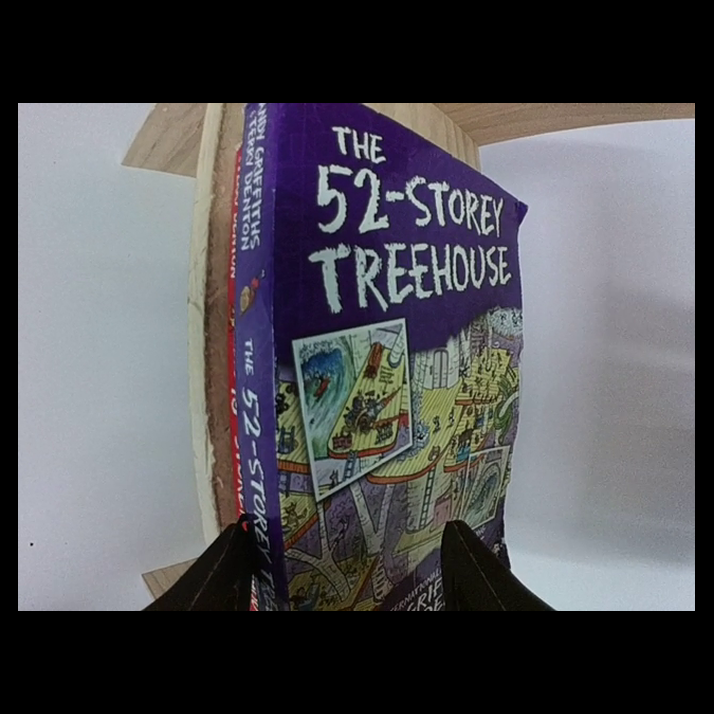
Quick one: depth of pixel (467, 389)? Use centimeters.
12.3 centimeters
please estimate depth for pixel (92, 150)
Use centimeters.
21.6 centimeters
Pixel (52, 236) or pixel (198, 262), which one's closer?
pixel (198, 262)
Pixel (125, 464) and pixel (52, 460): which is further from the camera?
pixel (125, 464)
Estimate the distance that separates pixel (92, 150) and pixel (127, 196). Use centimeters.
5.5 centimeters
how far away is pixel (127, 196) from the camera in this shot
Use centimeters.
24.8 centimeters
